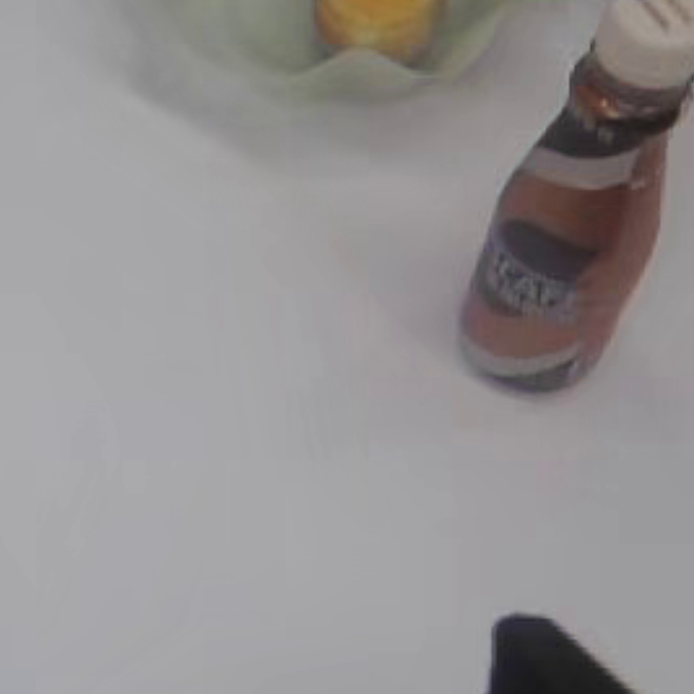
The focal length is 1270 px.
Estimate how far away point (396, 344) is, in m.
0.502
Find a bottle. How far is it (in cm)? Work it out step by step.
Pixel: (575, 222)
Opposite edges: (522, 161), (658, 206)
Size in pixels = sqrt((658 - 522)^2 + (206 - 161)^2) = 143 px
Physical size: about 4.6 cm
Distance from the camera = focal length * physical size / size in pixels = 1270 * 4.6 / 143 = 40.9 cm
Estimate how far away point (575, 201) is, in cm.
41.6
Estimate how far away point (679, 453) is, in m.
0.479
